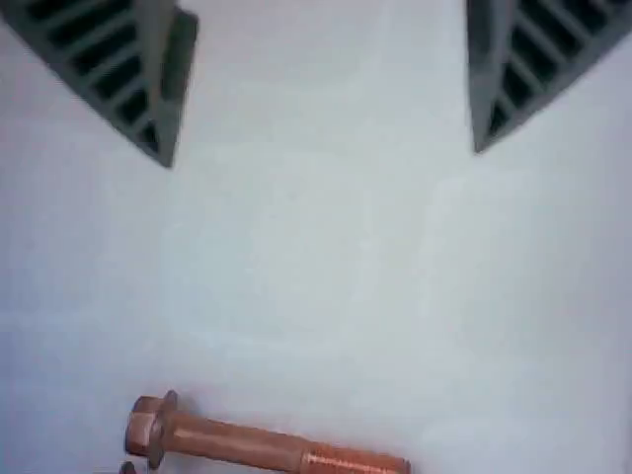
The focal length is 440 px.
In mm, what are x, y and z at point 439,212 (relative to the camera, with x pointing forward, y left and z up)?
(221, -61, 12)

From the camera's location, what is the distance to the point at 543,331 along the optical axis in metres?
0.22

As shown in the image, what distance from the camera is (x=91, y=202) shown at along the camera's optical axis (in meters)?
0.23

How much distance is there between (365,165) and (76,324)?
0.563 feet

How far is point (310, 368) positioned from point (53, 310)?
0.14 meters

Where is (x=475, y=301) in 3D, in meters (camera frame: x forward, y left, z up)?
(0.222, -0.079, -0.032)

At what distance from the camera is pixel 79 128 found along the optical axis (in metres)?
0.23

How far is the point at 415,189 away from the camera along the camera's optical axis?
0.22 m

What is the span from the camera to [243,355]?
23.1 cm

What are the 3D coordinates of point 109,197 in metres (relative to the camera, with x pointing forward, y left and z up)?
(0.231, 0.106, 0.021)

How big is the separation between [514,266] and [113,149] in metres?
0.21

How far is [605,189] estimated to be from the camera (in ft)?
0.70

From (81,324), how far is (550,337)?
0.782ft

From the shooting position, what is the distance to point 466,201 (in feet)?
0.72

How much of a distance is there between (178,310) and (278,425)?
0.08 metres

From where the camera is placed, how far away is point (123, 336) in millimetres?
234

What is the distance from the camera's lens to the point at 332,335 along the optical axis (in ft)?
0.74
